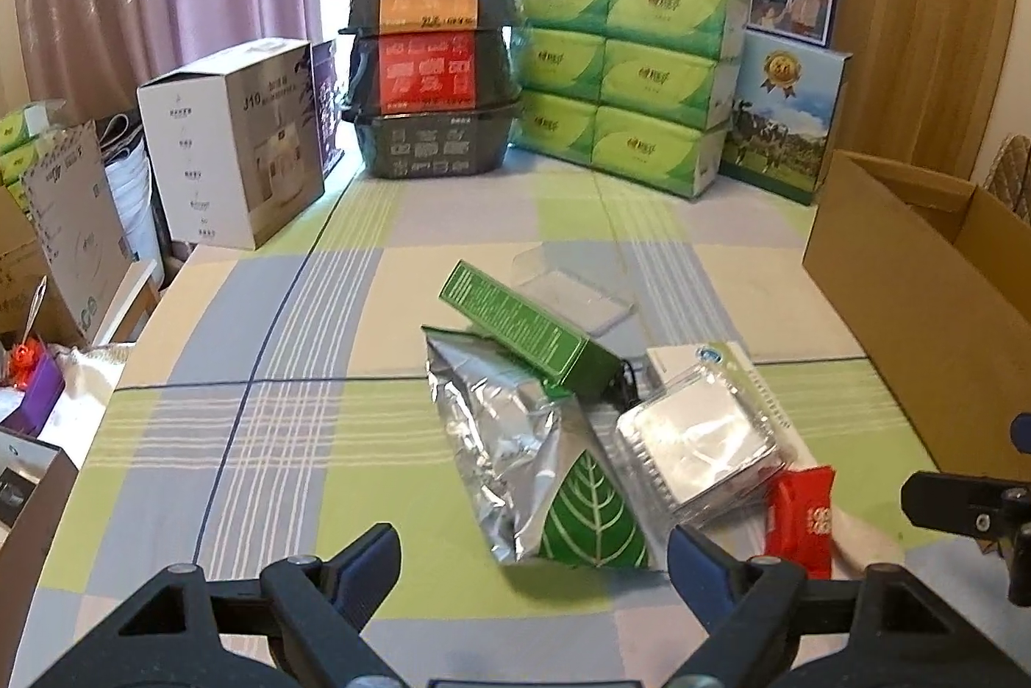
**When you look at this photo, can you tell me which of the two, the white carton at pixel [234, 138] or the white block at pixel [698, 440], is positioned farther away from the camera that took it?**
The white carton is further.

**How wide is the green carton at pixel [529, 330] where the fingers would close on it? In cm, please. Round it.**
Maybe 3 cm.

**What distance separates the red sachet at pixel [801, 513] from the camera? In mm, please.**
254 mm from the camera.

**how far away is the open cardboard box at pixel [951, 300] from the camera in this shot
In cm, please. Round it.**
Approximately 29 cm.

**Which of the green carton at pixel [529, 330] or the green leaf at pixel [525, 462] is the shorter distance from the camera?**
Going with the green leaf.

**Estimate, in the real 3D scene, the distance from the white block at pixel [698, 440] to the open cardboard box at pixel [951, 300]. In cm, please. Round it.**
It comes to 21 cm.

